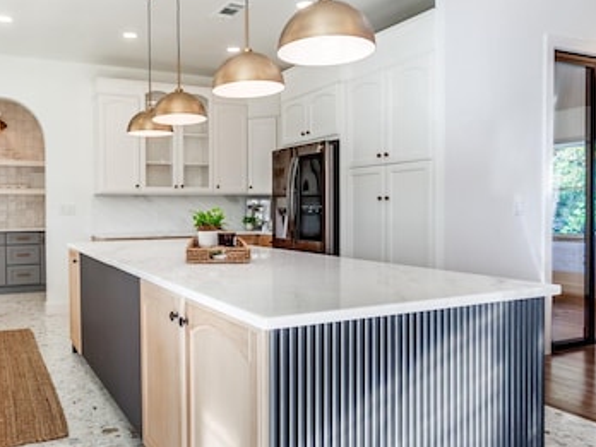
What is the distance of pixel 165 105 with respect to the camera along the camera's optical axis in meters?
2.72

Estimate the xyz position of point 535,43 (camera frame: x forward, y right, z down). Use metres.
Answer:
(4.02, 1.68, -1.33)

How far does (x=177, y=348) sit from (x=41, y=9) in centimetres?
336

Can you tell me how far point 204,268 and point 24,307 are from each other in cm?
402

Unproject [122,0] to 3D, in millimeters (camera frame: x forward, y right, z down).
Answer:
(3635, -1381, -1751)

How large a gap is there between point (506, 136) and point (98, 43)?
3.66 m

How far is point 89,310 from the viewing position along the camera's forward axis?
2.98 metres

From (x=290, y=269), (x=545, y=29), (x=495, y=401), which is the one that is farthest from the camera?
(x=545, y=29)

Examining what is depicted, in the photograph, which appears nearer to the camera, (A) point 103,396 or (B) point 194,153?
(A) point 103,396

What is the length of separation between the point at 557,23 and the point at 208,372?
12.9 feet

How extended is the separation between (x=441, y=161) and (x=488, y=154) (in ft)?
1.19

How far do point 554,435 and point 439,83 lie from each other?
85.9 inches

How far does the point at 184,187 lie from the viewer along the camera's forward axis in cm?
552

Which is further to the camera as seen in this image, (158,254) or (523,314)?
(158,254)

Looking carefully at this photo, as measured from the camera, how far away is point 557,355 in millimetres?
4194

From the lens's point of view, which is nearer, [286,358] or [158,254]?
[286,358]

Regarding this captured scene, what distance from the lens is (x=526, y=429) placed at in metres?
1.77

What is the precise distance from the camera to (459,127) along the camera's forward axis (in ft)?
11.9

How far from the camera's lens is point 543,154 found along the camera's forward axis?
3985mm

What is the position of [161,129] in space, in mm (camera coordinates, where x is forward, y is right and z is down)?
(3244, -941, -646)

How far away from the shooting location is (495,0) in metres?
3.81

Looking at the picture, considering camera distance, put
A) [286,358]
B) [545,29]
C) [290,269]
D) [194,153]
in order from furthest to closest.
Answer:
[194,153], [545,29], [290,269], [286,358]

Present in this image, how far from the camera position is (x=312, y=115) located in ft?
15.5
